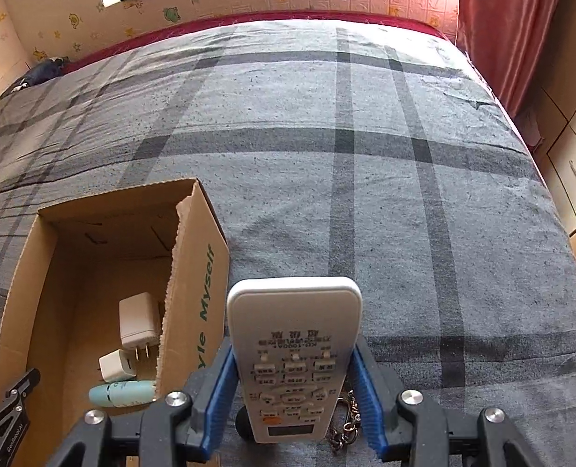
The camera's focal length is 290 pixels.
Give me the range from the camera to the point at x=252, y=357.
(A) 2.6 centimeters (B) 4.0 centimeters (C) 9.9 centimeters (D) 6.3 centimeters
C
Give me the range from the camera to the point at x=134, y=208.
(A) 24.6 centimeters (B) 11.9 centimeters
A
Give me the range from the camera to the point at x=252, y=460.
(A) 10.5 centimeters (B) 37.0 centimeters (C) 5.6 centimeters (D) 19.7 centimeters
D
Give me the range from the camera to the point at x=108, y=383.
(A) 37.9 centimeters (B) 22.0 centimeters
B
